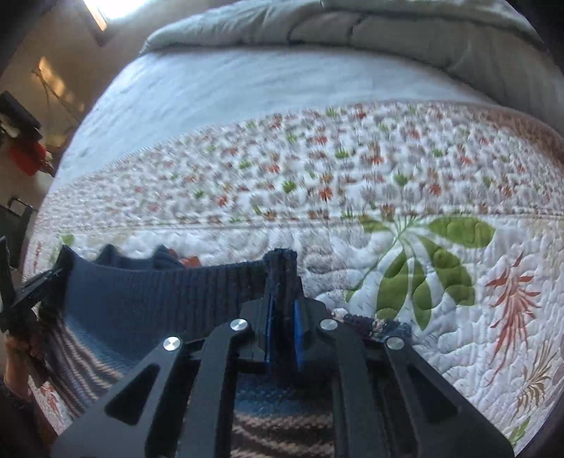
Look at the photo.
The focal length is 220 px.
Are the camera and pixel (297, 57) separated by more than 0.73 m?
no

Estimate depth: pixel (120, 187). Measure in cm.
about 27.6 cm

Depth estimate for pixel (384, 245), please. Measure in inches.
about 5.8 in

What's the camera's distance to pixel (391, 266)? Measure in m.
about 0.140 m

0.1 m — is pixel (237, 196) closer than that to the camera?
no

